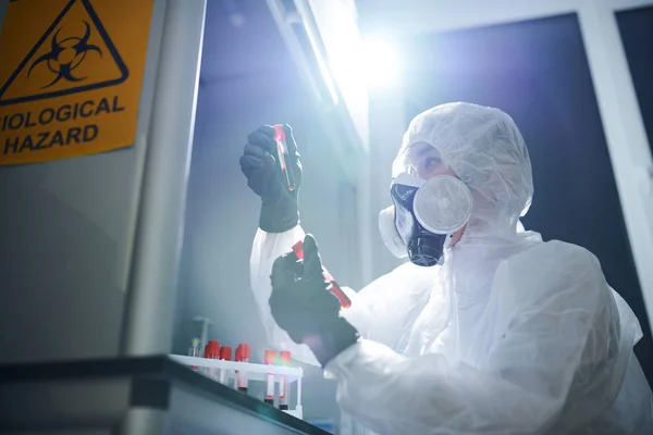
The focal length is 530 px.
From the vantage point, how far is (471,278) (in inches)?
44.3

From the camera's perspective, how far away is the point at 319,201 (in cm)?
156

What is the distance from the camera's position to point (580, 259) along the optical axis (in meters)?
0.93

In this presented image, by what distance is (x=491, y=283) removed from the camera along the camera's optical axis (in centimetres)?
111

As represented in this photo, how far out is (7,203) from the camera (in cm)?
66

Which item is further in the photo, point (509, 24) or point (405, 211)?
point (509, 24)

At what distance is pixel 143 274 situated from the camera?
1.82ft

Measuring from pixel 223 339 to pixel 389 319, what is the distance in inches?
18.4

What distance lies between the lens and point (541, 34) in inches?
82.7

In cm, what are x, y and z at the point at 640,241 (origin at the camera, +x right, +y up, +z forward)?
(102, -8, 171)

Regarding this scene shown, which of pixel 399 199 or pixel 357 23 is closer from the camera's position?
pixel 399 199

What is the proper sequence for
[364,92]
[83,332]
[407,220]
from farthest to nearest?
[364,92] > [407,220] > [83,332]

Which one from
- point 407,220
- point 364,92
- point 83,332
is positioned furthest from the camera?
point 364,92

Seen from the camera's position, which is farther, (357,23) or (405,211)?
(357,23)

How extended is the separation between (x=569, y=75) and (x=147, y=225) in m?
1.90

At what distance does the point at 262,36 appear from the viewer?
1.20m

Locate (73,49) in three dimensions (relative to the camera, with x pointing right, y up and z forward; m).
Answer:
(-0.33, 0.22, 0.69)

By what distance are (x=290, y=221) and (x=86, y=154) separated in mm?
556

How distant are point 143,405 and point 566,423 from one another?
71 cm

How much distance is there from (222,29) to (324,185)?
0.57 metres

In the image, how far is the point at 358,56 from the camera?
2.01m

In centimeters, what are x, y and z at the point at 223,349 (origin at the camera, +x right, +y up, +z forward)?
(-20, -26, 104)

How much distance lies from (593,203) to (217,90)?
1296 millimetres
